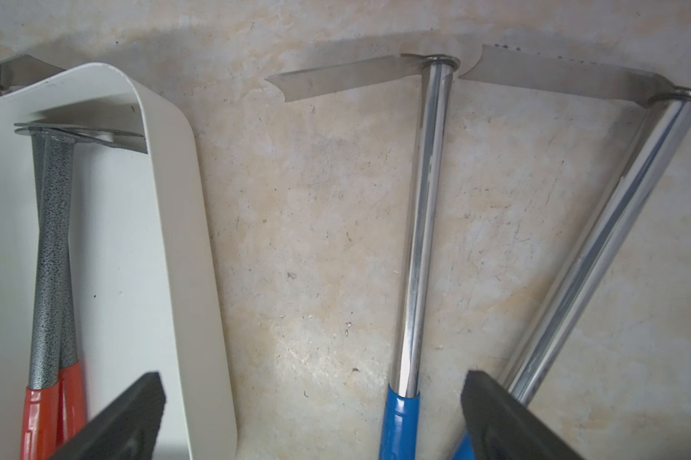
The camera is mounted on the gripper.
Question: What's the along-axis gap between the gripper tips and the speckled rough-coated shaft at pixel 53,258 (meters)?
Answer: In the pointing direction, the distance still to close between the jaws and the speckled rough-coated shaft at pixel 53,258 is 0.178 m.

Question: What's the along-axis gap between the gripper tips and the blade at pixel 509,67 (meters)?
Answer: In the pointing direction, the distance still to close between the jaws and the blade at pixel 509,67 is 0.187 m.

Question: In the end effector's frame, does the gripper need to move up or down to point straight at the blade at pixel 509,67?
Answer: To aim directly at the blade at pixel 509,67, the end effector must shift, in its own frame, up.

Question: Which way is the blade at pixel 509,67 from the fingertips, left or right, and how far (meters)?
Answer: Centering the tool tip on the blade at pixel 509,67 calls for a sideways translation of 0.144 m right.

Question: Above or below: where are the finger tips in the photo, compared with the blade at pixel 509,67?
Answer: The finger tips appear below the blade at pixel 509,67 in the photo.

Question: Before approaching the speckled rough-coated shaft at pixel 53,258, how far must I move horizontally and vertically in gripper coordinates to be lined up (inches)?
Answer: The sideways and vertical offset from the gripper's axis to the speckled rough-coated shaft at pixel 53,258 is 10.1 in left and 3.7 in down.

